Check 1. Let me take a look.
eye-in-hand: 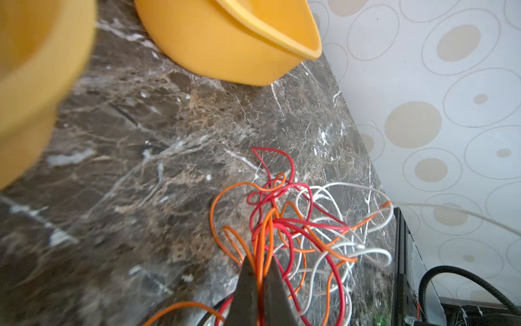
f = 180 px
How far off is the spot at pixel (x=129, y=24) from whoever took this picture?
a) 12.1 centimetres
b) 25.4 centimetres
a)
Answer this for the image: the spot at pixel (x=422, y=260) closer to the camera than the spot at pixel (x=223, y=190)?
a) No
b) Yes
a)
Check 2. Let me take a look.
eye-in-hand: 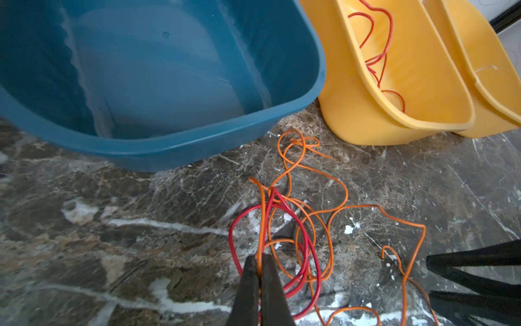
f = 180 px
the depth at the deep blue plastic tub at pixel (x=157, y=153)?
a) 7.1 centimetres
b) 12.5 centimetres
a)
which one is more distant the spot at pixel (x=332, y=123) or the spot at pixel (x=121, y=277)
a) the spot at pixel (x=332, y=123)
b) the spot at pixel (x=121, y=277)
a)
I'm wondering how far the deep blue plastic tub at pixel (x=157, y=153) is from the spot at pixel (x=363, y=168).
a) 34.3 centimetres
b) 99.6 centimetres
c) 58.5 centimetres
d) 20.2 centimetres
d)
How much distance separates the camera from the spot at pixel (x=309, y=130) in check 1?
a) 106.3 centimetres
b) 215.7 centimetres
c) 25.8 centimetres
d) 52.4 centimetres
c)
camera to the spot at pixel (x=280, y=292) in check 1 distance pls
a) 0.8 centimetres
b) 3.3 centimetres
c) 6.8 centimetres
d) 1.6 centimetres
c)
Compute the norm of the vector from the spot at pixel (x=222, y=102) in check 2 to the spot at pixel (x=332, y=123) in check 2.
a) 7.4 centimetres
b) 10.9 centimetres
b)
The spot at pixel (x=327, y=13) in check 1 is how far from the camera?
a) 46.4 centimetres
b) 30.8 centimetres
a)
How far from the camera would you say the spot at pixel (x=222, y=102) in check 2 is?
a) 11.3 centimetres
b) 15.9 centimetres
b)
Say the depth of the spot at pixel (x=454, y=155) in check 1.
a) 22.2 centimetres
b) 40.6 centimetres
b)
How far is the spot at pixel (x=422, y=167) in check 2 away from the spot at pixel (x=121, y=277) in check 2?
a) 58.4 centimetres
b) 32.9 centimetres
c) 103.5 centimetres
b)
